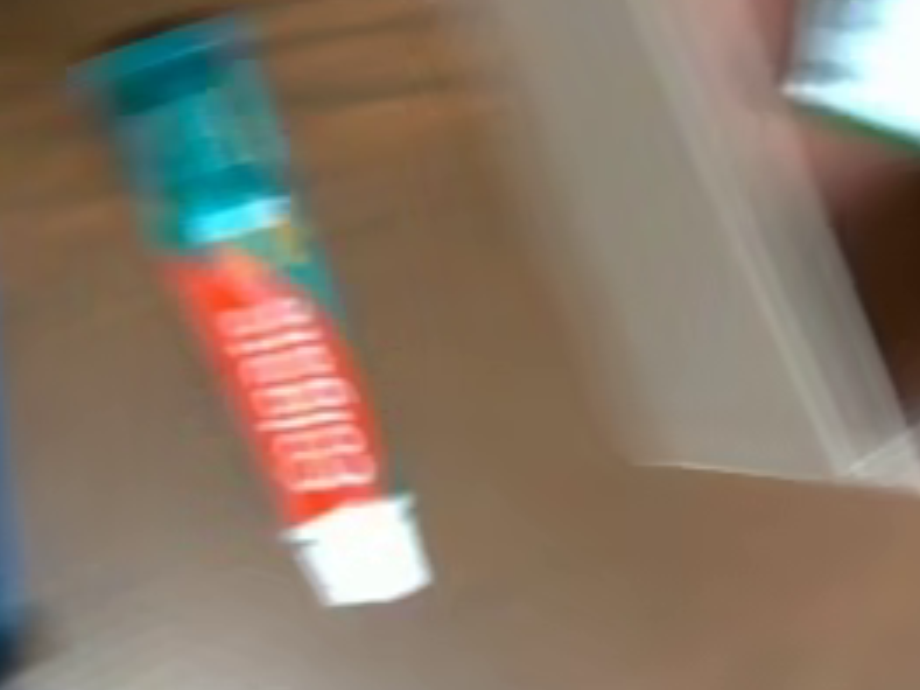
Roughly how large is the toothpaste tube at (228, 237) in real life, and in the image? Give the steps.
Physical size ≈ 14.6 cm
Edges: (153, 31), (362, 600)
Size in the image = √((362 − 153)² + (600 − 31)²) = 606 px
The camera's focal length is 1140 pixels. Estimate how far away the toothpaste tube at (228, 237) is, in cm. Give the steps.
Depth = focal length × physical size ÷ size in the image = 1140 × 14.6 ÷ 606 = 27.5 cm
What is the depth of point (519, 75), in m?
0.31
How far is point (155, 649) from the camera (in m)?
0.27
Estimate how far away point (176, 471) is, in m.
0.27
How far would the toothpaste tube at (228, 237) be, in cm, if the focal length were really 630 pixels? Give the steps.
Depth = focal length × physical size ÷ size in the image = 630 × 14.6 ÷ 606 = 15.2 cm
